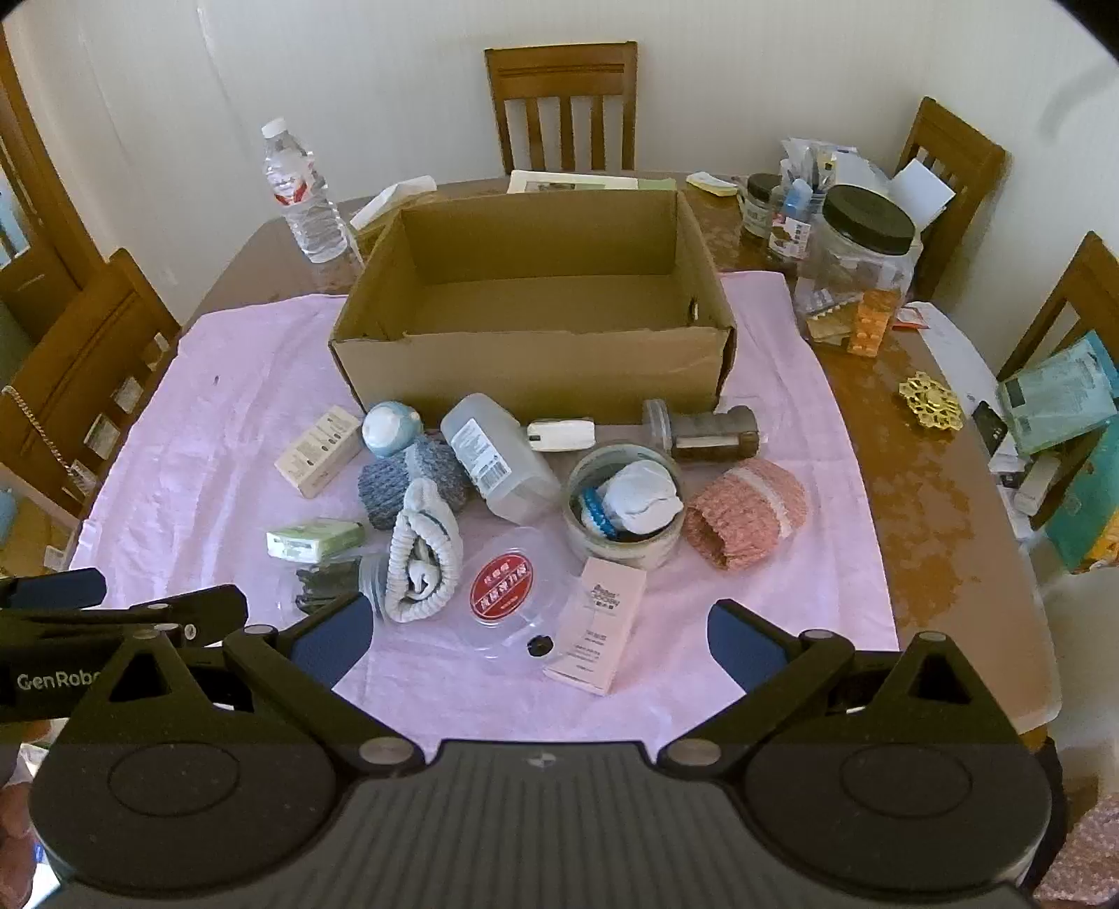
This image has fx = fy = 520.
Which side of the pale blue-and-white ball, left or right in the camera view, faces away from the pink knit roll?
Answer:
left
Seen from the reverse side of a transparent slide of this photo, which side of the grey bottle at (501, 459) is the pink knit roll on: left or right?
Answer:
left
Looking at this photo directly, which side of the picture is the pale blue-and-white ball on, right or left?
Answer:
left
